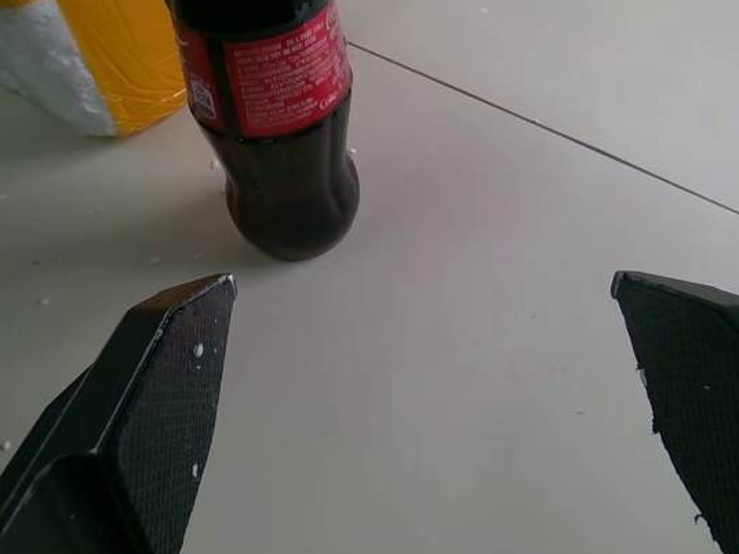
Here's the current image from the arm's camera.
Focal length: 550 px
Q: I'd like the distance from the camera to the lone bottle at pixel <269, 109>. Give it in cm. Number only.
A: 16.1
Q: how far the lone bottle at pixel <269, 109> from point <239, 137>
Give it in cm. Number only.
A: 1.5
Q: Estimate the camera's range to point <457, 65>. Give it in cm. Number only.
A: 29.3
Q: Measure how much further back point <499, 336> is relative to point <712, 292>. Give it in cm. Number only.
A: 12.5
